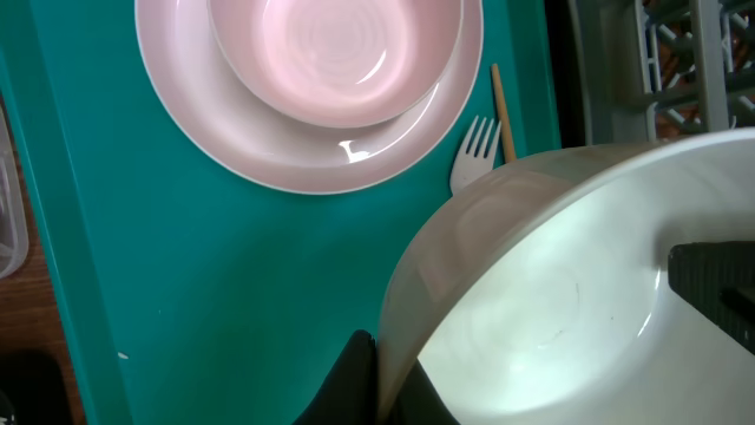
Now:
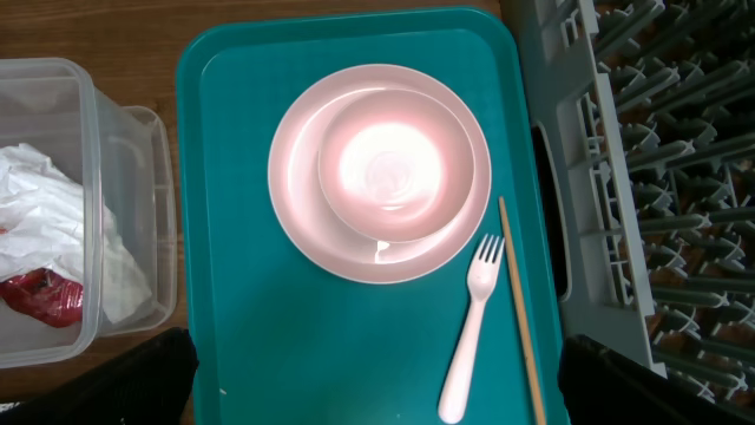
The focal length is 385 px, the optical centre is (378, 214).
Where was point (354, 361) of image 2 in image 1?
[303, 302]
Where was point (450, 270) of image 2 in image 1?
[427, 167]
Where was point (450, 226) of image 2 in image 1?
[425, 106]
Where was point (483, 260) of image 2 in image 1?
[471, 154]
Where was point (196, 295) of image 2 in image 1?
[55, 230]
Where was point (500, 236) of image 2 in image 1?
[495, 119]
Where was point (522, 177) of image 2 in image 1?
[523, 33]
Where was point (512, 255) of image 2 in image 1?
[511, 145]
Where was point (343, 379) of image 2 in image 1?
[291, 325]
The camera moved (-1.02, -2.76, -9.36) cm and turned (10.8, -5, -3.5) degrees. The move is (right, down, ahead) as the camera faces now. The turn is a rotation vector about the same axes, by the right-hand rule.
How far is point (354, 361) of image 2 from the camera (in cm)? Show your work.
Same point in image 1: (303, 302)
Lens distortion: small
With the camera's turn undone = (303, 302) rotated by (-10.8, 5, 3.5) degrees = (326, 377)
Parallax in x = 326 − 354 = -28 px
Pixels from centre = 326 − 378 = -52 px
Depth = (focal length × move right − pixels from centre × move ahead) / parallax = (385 × (-1.02) − (-52) × (-9.36)) / (-28) = (-392.7 − 486.72) / (-28) = -879.42 / (-28) = 31.4 cm
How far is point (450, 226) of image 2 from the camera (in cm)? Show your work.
Same point in image 1: (425, 106)
Lens distortion: small
With the camera's turn undone = (425, 106) rotated by (-10.8, 5, 3.5) degrees = (462, 184)
Parallax in y = 184 − 226 = -42 px
Pixels from centre = 184 − 214 = -30 px
Depth = (focal length × move down − pixels from centre × move ahead) / parallax = (385 × (-2.76) − (-30) × (-9.36)) / (-42) = (-1062.6 − 280.8) / (-42) = -1343.4 / (-42) = 32.0 cm
